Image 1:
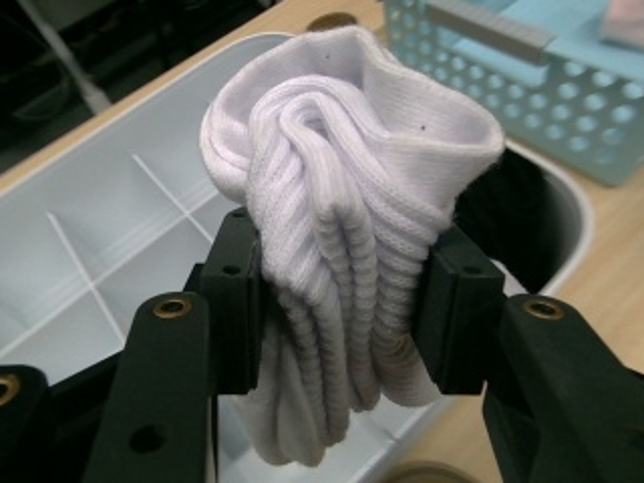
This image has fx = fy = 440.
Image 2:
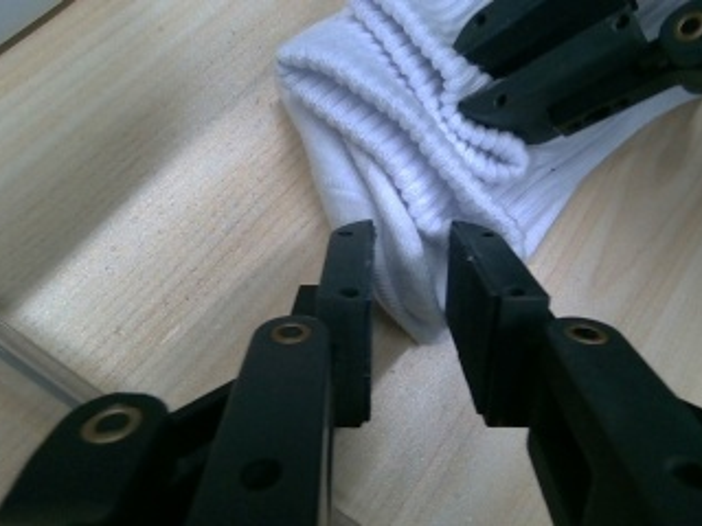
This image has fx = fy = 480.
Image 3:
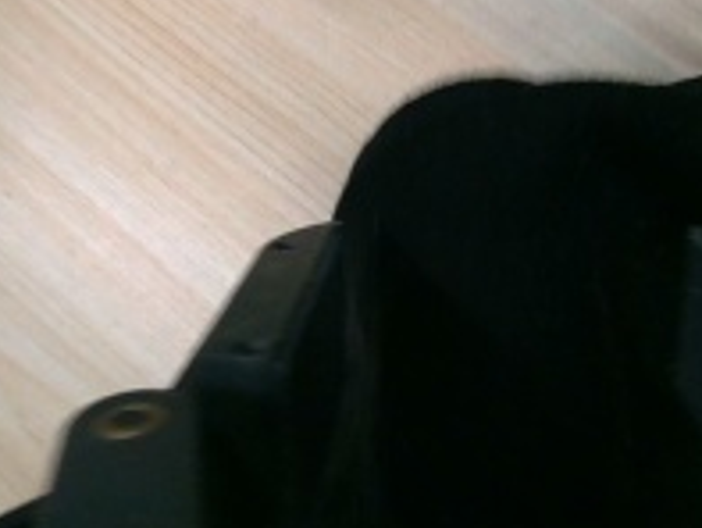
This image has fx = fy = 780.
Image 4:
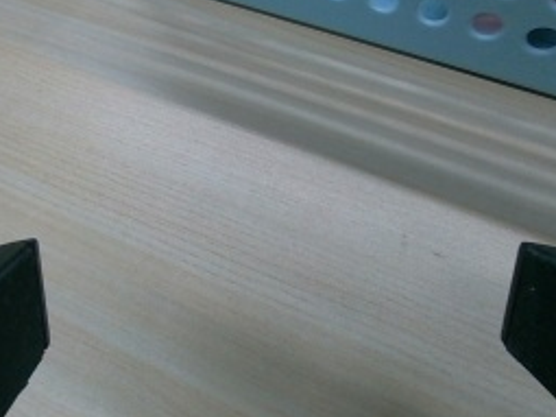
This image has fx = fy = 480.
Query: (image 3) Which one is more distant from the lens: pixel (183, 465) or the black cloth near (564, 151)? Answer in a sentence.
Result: The black cloth near (564, 151) is further.
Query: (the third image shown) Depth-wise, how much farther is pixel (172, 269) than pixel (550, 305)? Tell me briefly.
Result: by 2.7 centimetres
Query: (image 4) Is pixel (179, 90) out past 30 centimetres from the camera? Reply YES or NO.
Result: NO
